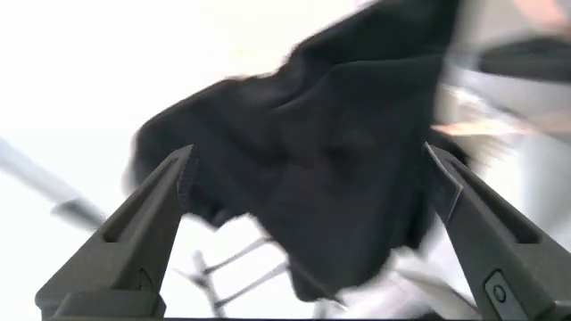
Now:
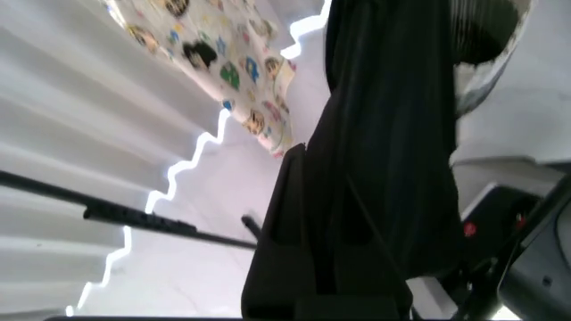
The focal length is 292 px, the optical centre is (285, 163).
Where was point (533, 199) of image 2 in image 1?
[437, 319]
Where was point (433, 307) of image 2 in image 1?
out of view
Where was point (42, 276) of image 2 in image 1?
out of view
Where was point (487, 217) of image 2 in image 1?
out of view
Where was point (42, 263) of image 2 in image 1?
out of view
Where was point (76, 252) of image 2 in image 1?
out of view
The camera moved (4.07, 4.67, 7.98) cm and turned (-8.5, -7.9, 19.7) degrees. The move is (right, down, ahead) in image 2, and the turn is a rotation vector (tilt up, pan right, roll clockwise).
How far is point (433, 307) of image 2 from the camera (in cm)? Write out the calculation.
Match in image 1: out of view, so can't triangulate
Depth by eye ~ 68.1 cm
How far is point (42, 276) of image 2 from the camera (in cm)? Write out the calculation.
Match in image 1: out of view, so can't triangulate
Depth by eye ~ 110.8 cm
